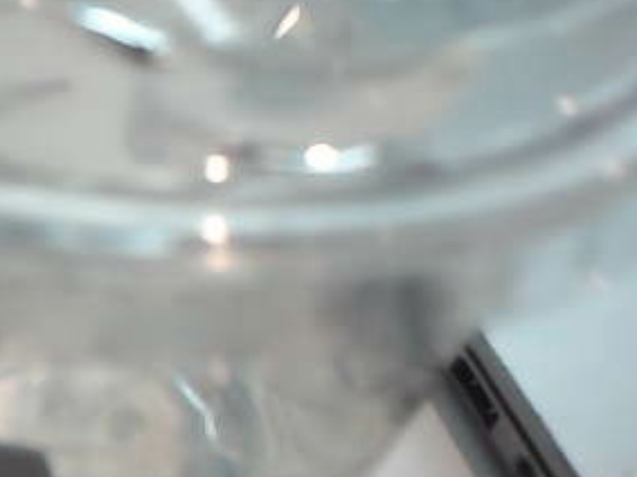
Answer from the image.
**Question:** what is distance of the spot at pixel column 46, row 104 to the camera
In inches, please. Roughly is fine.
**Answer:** About 9 inches.

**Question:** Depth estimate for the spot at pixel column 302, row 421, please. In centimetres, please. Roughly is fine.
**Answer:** About 18 centimetres.

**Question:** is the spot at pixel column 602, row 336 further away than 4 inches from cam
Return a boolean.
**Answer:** True

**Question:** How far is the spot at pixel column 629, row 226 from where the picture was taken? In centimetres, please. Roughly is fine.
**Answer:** About 21 centimetres.

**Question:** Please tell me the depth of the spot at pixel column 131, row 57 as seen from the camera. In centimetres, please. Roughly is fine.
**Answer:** About 25 centimetres.

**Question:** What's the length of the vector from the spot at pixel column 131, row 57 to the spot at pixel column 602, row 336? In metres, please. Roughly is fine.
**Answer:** About 0.13 metres.

